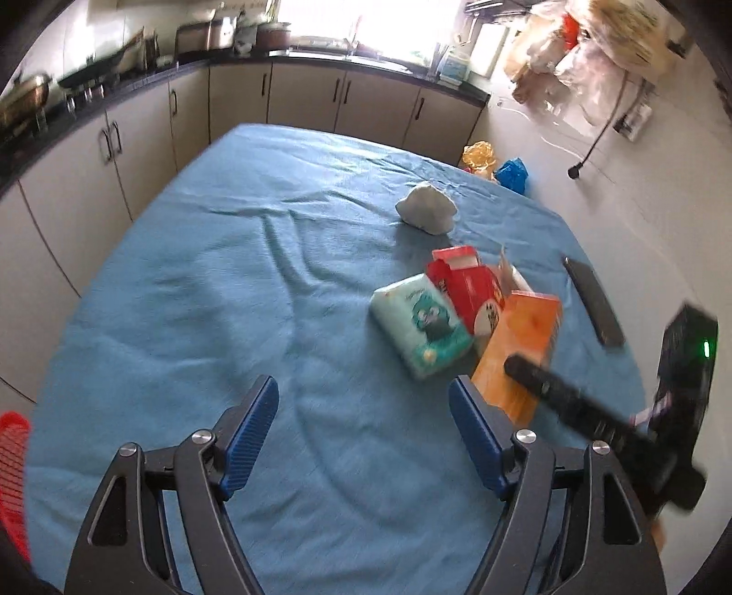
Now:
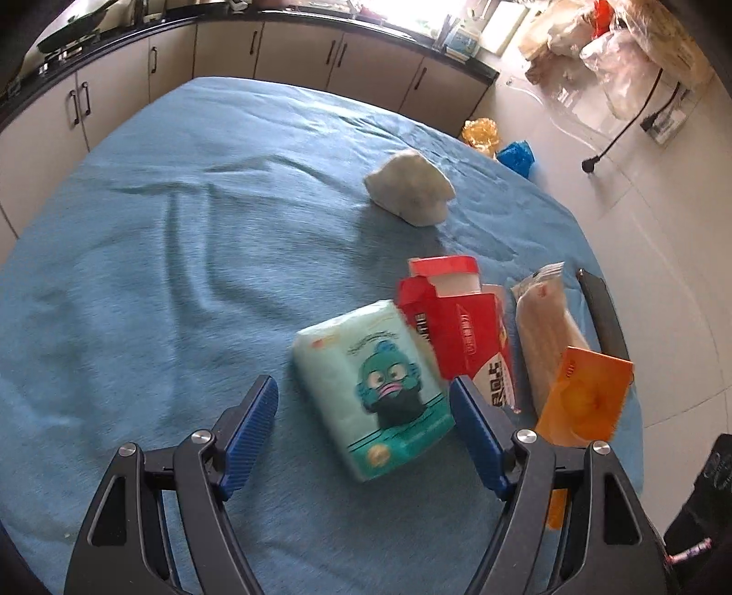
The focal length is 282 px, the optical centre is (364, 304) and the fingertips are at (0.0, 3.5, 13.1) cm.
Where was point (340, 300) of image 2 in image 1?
[393, 279]
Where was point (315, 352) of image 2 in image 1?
[386, 299]
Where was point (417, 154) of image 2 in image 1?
[429, 185]
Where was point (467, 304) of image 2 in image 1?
[469, 273]
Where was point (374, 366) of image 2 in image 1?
[420, 307]
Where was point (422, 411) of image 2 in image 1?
[451, 332]
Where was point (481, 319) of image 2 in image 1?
[478, 281]
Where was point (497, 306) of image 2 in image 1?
[488, 274]
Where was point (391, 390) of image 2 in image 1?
[432, 319]
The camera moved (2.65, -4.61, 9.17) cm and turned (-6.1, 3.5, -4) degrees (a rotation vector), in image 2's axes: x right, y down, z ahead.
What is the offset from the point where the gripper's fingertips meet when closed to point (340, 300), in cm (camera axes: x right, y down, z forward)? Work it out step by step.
Match in image 1: (393, 279)
Lens distortion: small
Corrected for the turn = (393, 279) rotated by (6.1, -3.5, 4) degrees = (379, 250)
Disparity in y = 250 − 300 = -50 px
Pixels from centre = 250 − 304 = -54 px
Depth = (focal length × move down − pixels from centre × move ahead) ÷ disparity = (282 × (-4.61) − (-54) × 9.17) ÷ (-50) = (-1300.02 − (-495.18)) ÷ (-50) = -804.84 ÷ (-50) = 16.1 cm
Right of the camera = (x − centre x) × depth ÷ focal length = (340 − 364) × 16.1 ÷ 282 = -1.4 cm
Down from the camera = (y − centre y) × depth ÷ focal length = (300 − 304) × 16.1 ÷ 282 = -0.2 cm
From the fingertips = (right, down, depth) − fingertips = (-1.4, -0.2, 16.1) − (0.0, 3.5, 13.1) = (-1.4, -3.7, 3.0) cm
Between the fingers? no
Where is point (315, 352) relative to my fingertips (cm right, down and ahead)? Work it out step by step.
Match in image 1: (386, 299)
Lens distortion: small
Corrected for the turn = (386, 299) rotated by (6.1, -3.5, 4) degrees = (370, 270)
Disparity in y = 270 − 352 = -82 px
Pixels from centre = 270 − 304 = -34 px
Depth = (focal length × move down − pixels from centre × move ahead) ÷ disparity = (282 × (-4.61) − (-34) × 9.17) ÷ (-82) = (-1300.02 − (-311.78)) ÷ (-82) = -988.24 ÷ (-82) = 12.1 cm
Right of the camera = (x − centre x) × depth ÷ focal length = (315 − 364) × 12.1 ÷ 282 = -2.1 cm
Down from the camera = (y − centre y) × depth ÷ focal length = (352 − 304) × 12.1 ÷ 282 = 2.1 cm
From the fingertips = (right, down, depth) − fingertips = (-2.1, 2.1, 12.1) − (0.0, 3.5, 13.1) = (-2.1, -1.4, -1.0) cm
Between the fingers? maybe
